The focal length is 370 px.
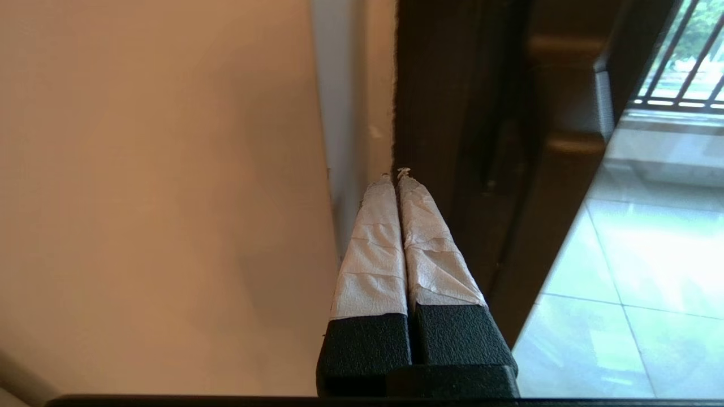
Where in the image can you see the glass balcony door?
[562,113]

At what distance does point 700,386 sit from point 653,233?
672 millimetres

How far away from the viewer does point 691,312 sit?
1.28 metres

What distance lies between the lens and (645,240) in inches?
60.66

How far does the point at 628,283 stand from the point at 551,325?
1.270 feet

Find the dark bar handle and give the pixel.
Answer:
(565, 90)

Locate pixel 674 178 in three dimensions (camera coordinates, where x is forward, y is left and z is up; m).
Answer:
(1.728, -1.484, 0.136)

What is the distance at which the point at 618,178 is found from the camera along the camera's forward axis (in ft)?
5.89

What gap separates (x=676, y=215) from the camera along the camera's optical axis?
1.62 meters

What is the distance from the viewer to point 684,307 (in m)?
1.30

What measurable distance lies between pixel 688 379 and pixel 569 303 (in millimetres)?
375

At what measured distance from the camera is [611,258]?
149.8 cm

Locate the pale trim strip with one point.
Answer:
(340, 112)

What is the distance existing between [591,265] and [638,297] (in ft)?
0.62

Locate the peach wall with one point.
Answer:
[158,170]

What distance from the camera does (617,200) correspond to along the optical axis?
67.64 inches

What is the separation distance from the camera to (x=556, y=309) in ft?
4.39

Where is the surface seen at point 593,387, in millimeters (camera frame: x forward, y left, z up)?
(1122, -712, -560)
